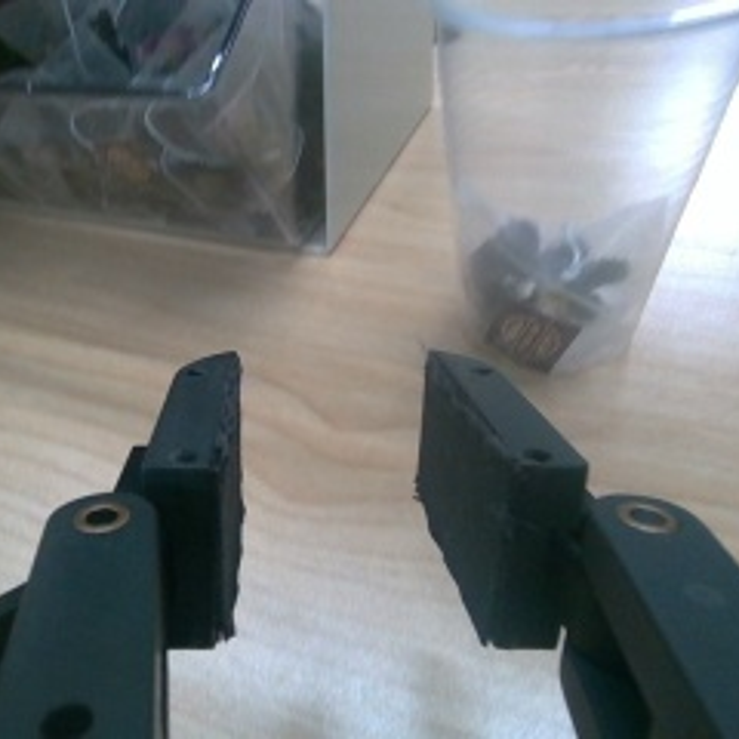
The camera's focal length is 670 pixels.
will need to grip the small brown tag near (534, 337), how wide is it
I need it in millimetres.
20mm
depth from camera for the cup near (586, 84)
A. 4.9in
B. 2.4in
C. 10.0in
A
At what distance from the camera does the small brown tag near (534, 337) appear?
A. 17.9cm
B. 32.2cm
A
